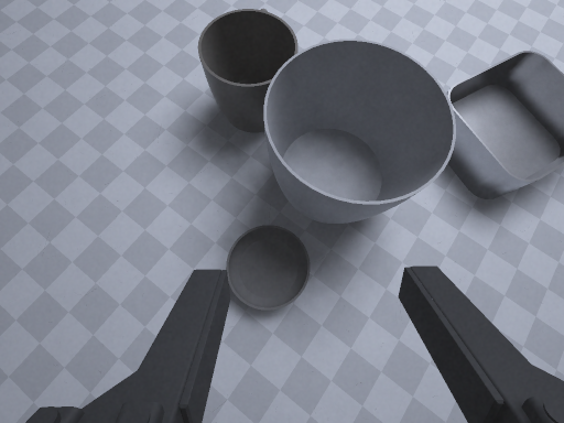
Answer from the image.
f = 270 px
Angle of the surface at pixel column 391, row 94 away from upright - 5°
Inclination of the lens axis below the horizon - 73°
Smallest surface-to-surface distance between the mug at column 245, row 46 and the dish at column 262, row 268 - 11.8 centimeters
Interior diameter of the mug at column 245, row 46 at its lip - 9.1 centimeters
